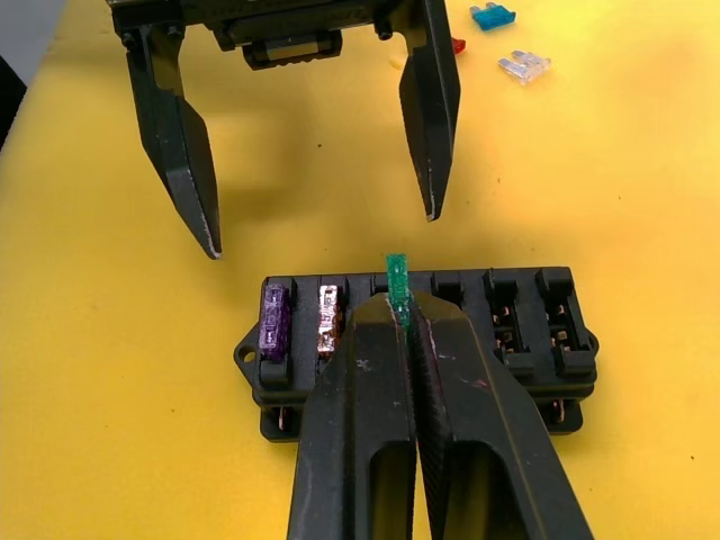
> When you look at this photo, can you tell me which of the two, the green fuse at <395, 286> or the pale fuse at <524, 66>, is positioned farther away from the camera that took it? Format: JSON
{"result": "pale fuse"}
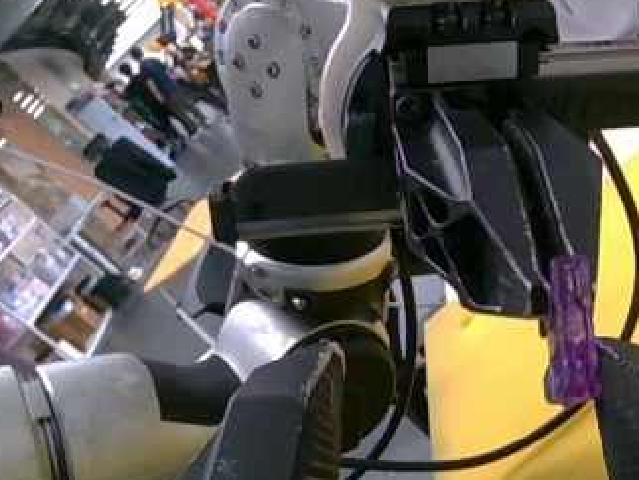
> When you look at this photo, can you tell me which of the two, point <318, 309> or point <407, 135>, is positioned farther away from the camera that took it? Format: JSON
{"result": "point <318, 309>"}
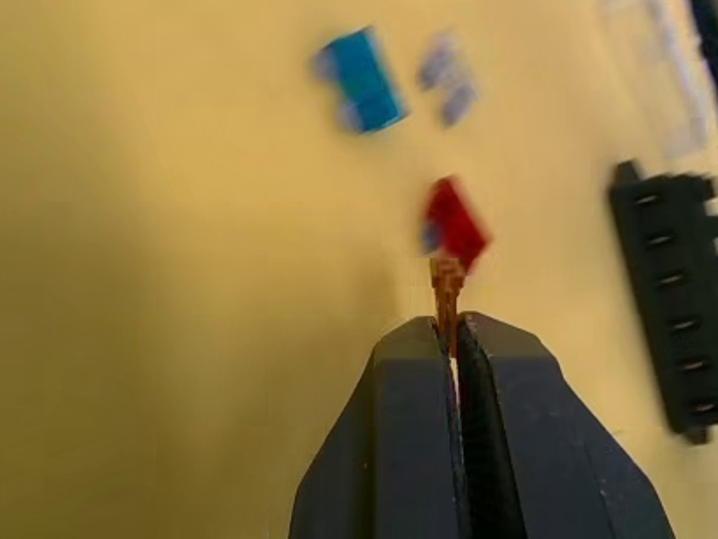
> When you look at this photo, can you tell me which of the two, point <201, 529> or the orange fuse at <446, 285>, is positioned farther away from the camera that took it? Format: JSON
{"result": "orange fuse at <446, 285>"}
